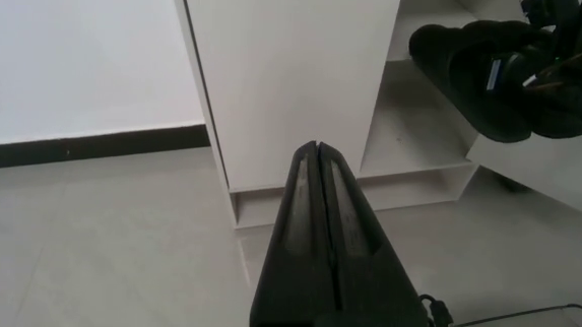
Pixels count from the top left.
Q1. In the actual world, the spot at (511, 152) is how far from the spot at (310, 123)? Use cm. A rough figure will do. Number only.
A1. 33

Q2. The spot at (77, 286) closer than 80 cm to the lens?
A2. yes

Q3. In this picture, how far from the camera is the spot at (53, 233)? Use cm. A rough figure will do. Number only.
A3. 62

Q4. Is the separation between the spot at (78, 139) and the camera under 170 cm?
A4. yes

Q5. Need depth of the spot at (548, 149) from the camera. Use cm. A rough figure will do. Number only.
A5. 49

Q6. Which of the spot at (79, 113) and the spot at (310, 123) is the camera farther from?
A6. spot at (79, 113)

